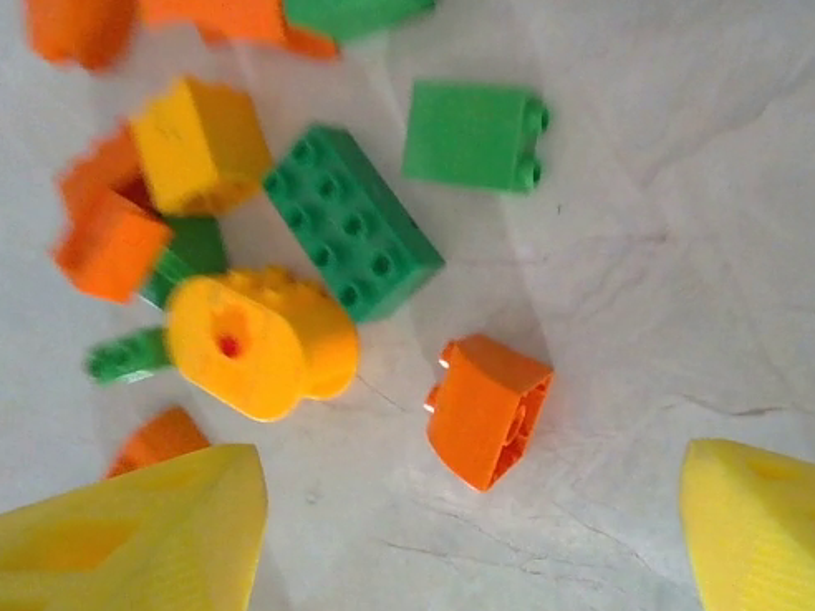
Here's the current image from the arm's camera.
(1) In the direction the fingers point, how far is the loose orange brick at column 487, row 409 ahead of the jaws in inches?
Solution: 2.9
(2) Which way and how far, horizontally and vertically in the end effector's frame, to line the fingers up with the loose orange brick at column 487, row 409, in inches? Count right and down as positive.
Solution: 0.2, 2.1
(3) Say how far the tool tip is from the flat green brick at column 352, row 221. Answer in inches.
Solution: 5.0
